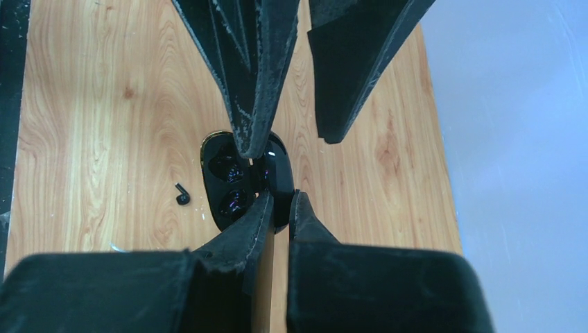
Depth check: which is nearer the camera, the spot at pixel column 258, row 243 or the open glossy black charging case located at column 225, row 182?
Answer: spot at pixel column 258, row 243
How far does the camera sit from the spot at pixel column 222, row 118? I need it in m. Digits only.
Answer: 0.453
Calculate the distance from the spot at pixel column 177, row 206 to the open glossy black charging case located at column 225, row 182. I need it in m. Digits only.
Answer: 0.290
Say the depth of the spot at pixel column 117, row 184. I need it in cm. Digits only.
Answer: 38.1
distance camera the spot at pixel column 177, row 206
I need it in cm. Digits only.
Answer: 40.3
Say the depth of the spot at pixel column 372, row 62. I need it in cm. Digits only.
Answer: 12.0
